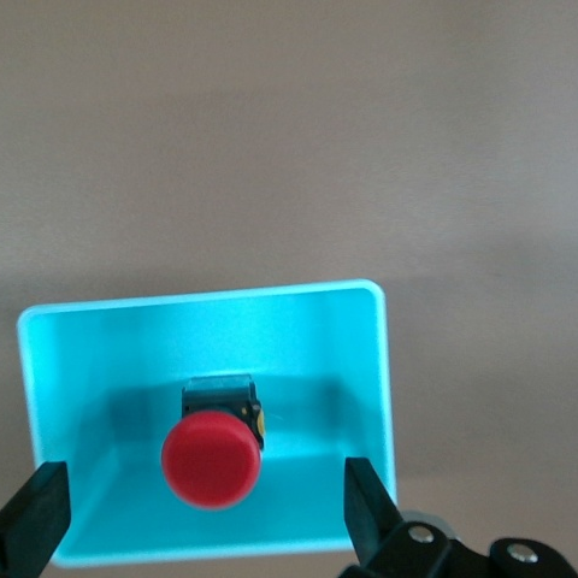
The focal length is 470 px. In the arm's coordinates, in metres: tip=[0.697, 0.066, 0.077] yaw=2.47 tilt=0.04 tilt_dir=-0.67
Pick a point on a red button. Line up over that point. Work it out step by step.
Red button: pixel (211, 459)
Where the gripper would land: (211, 461)
Gap right in the image ≈ -0.001 m
Gap up in the image ≈ 0.001 m
Image right, in the arm's axes = (cos(yaw), sin(yaw)) = (cos(2.47), sin(2.47)) = (-0.783, 0.622)
Image up, in the arm's axes = (-sin(yaw), cos(yaw)) = (-0.622, -0.783)
Move = gap right · image right + gap up · image up = -0.001 · (-0.783, 0.622) + 0.001 · (-0.622, -0.783) = (0.000, -0.001) m
Goal = tip + move = (0.697, 0.066) + (0.000, -0.001) = (0.697, 0.065) m
Length of the move = √(0.000² + (-0.001)²) = 0.001 m
Lined up before the move (within 0.02 m)? 0.001 < 0.02, so yes
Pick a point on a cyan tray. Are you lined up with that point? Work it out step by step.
Cyan tray: pixel (68, 373)
Where the gripper would land: (211, 461)
Gap right in the image ≈ -0.069 m
Gap up in the image ≈ 0.023 m
Image right, in the arm's axes = (cos(yaw), sin(yaw)) = (cos(2.47), sin(2.47)) = (-0.783, 0.622)
Image up, in the arm's axes = (-sin(yaw), cos(yaw)) = (-0.622, -0.783)
Move = gap right · image right + gap up · image up = -0.069 · (-0.783, 0.622) + 0.023 · (-0.622, -0.783) = (0.040, -0.061) m
Goal = tip + move = (0.697, 0.066) + (0.040, -0.061) = (0.737, 0.005) m
Length of the move = √(0.040² + (-0.061)²) = 0.073 m
Lined up (within 0.02 m)? 0.073 ≥ 0.02, so no
